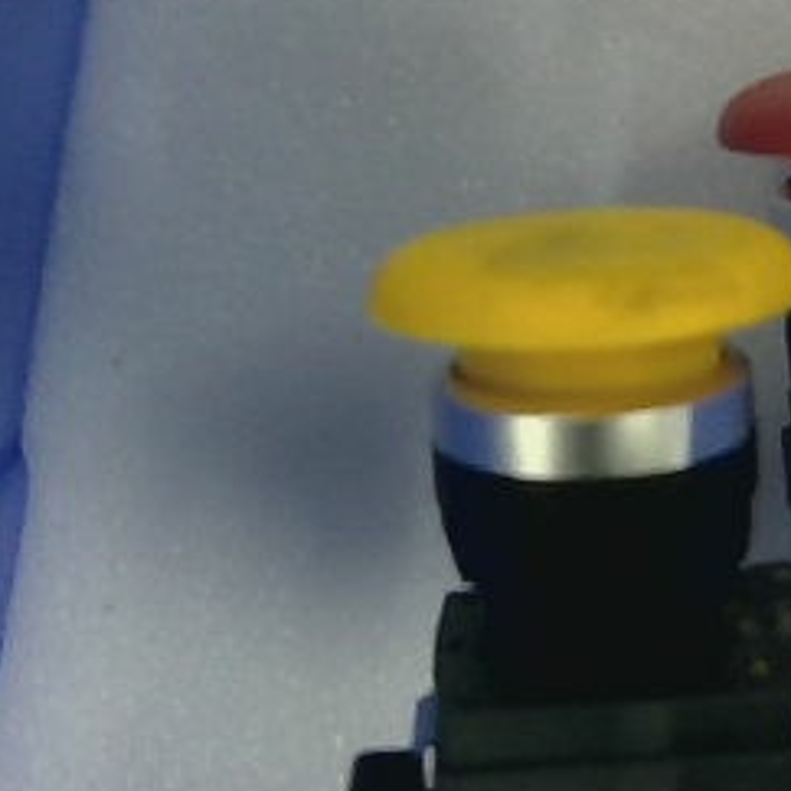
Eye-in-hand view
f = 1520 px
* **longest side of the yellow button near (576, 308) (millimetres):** 39
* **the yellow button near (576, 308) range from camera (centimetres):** 13.4
